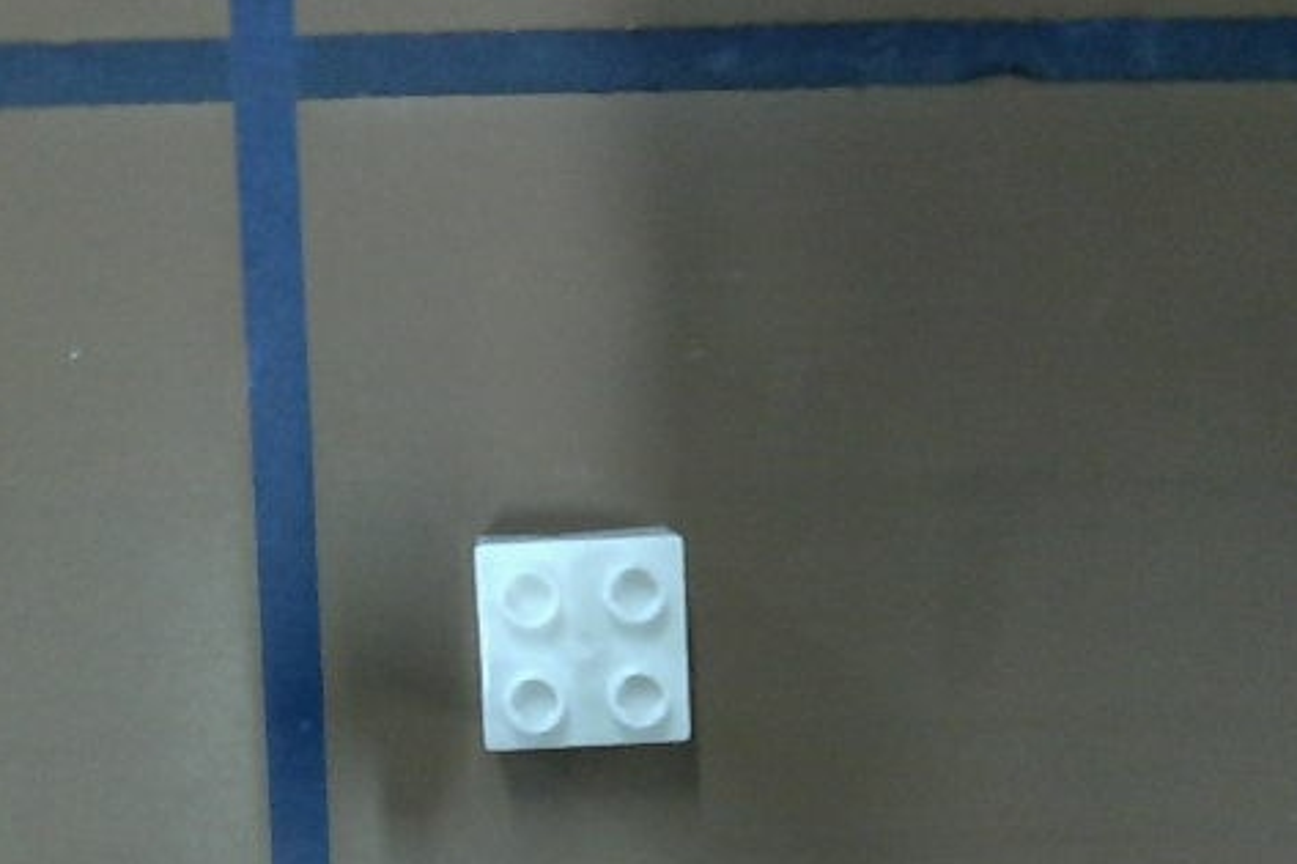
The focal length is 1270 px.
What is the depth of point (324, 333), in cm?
19.1
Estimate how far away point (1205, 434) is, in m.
0.194
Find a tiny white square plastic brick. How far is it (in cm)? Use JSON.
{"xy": [582, 621], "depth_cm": 18.8}
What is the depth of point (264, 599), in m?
0.195
